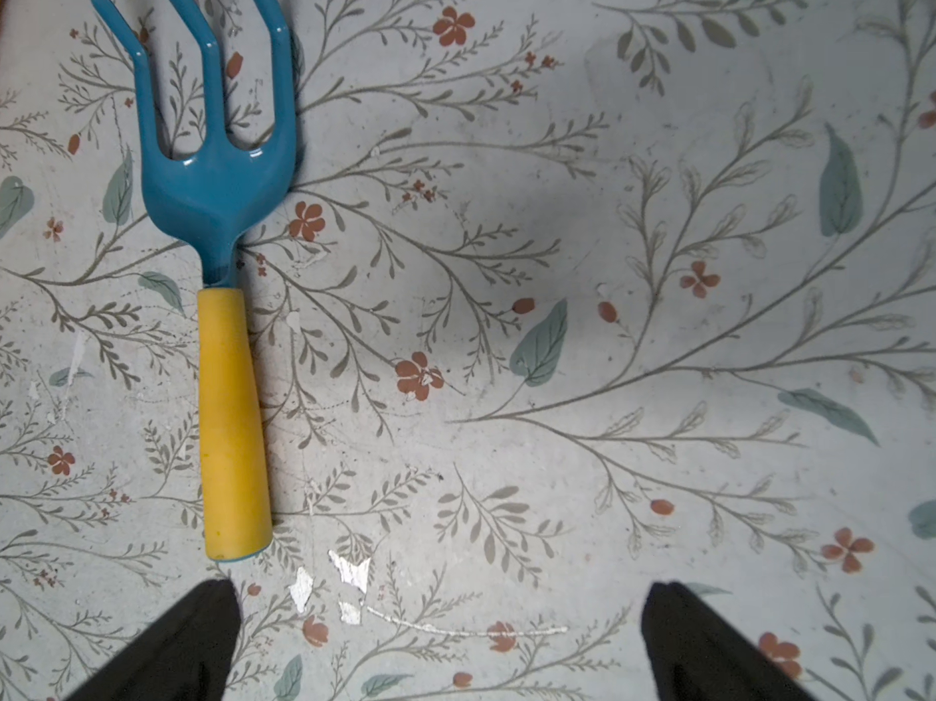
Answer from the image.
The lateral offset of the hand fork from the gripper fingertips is 10 cm left.
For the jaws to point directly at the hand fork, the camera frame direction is up.
